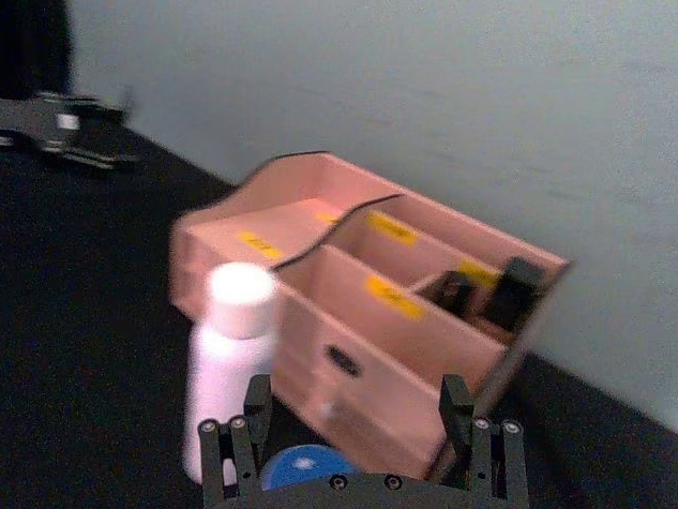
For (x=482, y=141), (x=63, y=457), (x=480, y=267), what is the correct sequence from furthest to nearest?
(x=482, y=141), (x=480, y=267), (x=63, y=457)

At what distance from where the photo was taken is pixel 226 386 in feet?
0.706

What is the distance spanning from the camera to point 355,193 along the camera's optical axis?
457 millimetres

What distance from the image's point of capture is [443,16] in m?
0.429

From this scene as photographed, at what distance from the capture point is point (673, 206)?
0.363m

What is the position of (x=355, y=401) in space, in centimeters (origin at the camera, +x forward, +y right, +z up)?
(29.0, 1.1, -10.1)

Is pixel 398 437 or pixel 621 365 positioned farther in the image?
pixel 621 365

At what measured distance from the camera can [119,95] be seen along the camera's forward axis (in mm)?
827

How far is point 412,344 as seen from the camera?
0.318 metres

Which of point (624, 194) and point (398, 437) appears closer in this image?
point (398, 437)

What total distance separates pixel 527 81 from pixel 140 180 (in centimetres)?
53.4

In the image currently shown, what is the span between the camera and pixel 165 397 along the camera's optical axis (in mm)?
312

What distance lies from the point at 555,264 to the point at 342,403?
204 mm

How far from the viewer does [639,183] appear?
37.2cm

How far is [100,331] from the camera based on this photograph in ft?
1.161

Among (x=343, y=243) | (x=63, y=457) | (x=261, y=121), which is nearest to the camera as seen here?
(x=63, y=457)

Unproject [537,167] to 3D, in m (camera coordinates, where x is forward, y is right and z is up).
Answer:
(0.419, 0.197, 0.087)

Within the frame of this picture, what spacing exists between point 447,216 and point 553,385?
0.199m

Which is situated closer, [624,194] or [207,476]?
[207,476]

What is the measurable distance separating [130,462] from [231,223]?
0.209m

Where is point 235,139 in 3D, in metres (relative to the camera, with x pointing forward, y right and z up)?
(0.667, -0.165, 0.182)

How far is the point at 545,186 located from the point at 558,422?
0.729 ft

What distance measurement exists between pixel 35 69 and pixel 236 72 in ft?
1.732
